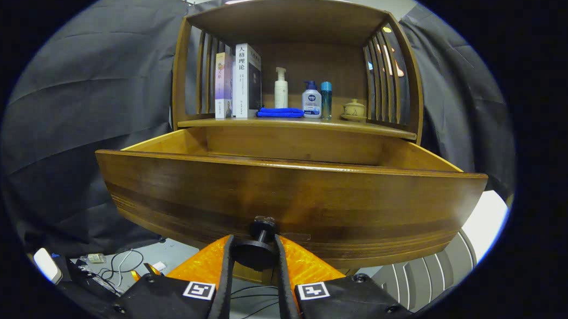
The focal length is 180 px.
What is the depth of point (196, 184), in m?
0.157
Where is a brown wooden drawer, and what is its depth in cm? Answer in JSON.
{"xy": [286, 198], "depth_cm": 13.9}
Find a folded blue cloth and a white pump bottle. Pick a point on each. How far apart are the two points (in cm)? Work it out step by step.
Folded blue cloth: at (281, 112), depth: about 49.2 cm
White pump bottle: at (281, 88), depth: about 51.9 cm
Gap across the image: about 10.9 cm
Depth gap = 51.9 - 49.2 = 2.7 cm
Distance = sqrt(gap across the image^2 + depth gap^2) = sqrt(10.9^2 + 2.7^2) = 11.2 cm
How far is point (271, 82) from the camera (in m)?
0.611
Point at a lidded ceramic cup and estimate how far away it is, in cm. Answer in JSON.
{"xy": [354, 110], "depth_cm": 47.2}
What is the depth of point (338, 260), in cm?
16.1
